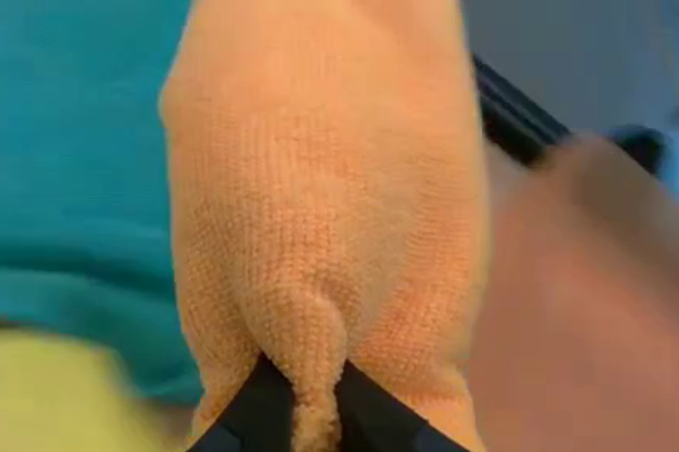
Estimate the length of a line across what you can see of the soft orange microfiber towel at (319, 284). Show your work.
Physical size ≈ 6.8 cm
Opposite edges: (178, 296), (486, 272)
Apparent size = √((486 − 178)² + (296 − 272)²) = 309 px
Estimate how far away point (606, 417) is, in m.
0.318
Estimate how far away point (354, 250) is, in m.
0.099
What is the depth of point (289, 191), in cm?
9.9
